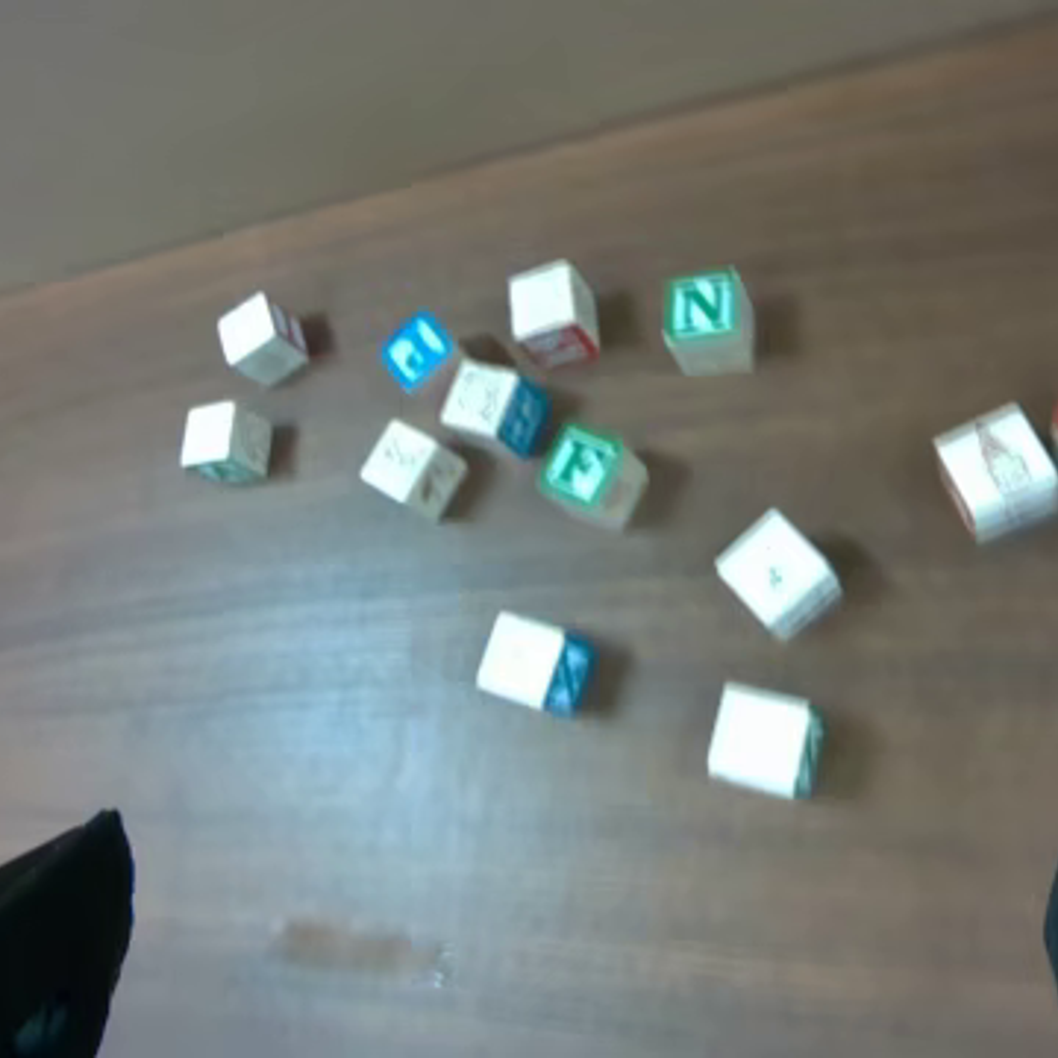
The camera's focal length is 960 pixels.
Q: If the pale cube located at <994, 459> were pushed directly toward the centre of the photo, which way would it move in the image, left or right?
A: left
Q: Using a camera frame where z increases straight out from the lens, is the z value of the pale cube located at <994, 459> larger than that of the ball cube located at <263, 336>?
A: no
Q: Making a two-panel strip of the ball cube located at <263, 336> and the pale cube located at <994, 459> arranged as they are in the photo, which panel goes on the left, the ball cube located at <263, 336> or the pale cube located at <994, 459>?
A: the ball cube
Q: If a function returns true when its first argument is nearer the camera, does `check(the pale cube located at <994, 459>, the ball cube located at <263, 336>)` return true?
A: yes
